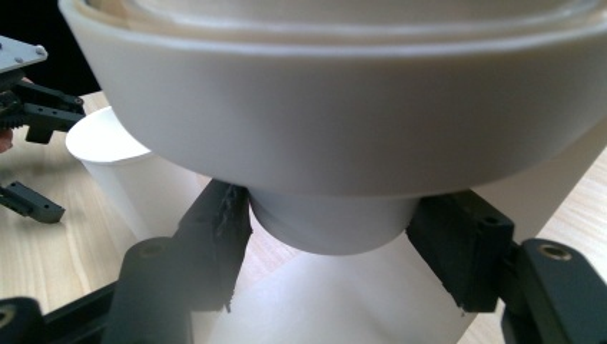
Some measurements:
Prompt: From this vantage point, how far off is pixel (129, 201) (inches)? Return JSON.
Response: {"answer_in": 7.9}

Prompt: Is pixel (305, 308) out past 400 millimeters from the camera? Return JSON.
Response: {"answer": false}

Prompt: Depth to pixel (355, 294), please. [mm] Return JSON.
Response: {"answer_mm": 192}

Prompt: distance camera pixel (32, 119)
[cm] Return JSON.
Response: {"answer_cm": 26.9}

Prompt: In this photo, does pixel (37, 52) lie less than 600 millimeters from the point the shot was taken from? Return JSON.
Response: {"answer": true}

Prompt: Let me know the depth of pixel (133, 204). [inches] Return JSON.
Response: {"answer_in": 8.1}

